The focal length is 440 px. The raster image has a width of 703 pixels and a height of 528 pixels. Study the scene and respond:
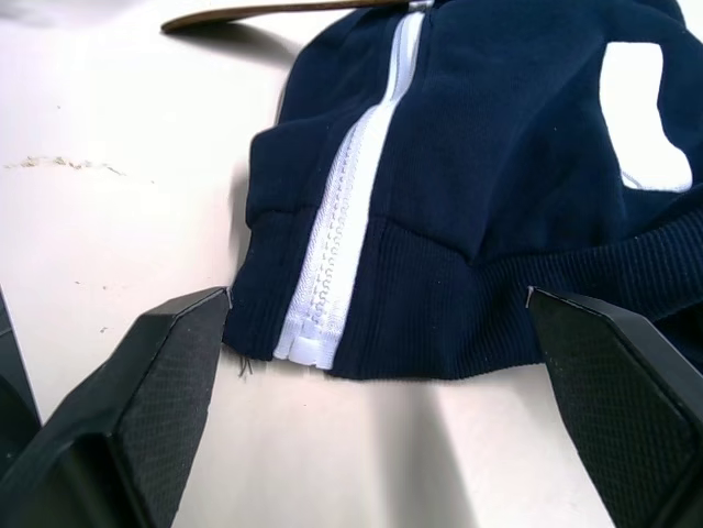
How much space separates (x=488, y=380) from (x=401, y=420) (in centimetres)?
3.1

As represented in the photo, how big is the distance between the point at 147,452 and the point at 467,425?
0.299ft

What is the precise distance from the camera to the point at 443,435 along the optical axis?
0.401ft

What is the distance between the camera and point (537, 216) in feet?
0.462

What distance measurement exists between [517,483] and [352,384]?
0.052 m

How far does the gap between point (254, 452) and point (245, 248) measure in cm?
7.0

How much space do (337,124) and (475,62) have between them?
6.6 centimetres

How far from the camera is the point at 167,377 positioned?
0.224 ft

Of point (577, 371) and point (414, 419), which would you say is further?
point (414, 419)

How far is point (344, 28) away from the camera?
226mm

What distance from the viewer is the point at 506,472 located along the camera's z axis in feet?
0.389

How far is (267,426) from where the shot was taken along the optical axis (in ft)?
0.382

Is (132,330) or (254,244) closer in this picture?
(132,330)

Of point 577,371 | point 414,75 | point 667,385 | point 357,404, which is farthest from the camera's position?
point 414,75

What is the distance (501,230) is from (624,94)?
9.8cm

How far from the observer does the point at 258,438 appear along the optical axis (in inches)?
4.51

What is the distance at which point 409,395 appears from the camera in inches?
5.00

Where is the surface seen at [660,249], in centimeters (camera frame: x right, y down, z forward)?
(8.1, -0.4, 11.1)

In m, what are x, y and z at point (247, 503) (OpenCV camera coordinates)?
(-0.024, 0.059, 0.106)

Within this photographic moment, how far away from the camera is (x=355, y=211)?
13.1 centimetres

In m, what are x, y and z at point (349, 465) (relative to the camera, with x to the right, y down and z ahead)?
(0.001, 0.053, 0.114)

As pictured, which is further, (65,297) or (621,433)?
(65,297)

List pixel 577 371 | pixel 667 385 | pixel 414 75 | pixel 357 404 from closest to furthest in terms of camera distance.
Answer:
pixel 667 385, pixel 577 371, pixel 357 404, pixel 414 75
